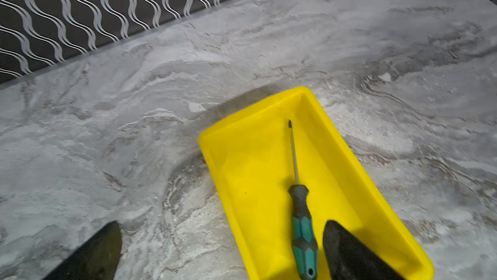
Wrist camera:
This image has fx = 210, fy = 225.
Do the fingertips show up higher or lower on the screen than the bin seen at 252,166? Lower
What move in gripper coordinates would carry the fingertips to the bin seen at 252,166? Right 0.049 meters, down 0.131 meters, forward 0.211 meters
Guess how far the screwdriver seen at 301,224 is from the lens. Approximately 0.277 meters
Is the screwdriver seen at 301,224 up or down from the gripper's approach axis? Down
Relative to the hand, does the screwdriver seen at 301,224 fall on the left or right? Right
